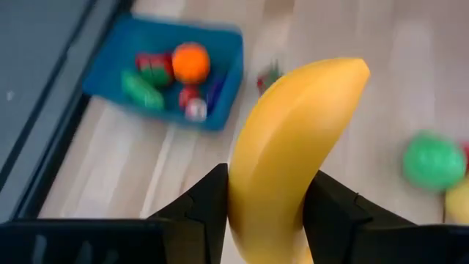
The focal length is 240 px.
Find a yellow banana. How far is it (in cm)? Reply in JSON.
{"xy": [300, 116], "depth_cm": 6.9}
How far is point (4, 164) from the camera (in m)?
0.34
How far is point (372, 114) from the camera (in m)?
0.29
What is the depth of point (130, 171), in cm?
30.5
